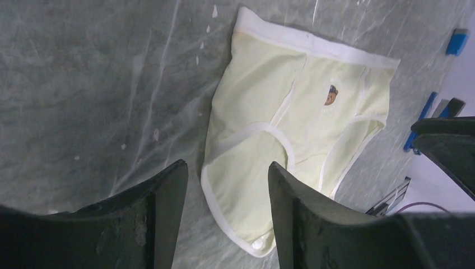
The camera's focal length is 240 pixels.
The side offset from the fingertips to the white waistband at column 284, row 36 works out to 0.042 metres right.
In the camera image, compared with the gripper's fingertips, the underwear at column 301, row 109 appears higher.
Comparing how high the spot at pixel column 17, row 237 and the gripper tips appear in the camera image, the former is lower.
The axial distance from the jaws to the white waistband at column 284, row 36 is 0.097 metres.
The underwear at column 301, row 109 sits 0.119 metres from the gripper's fingertips.
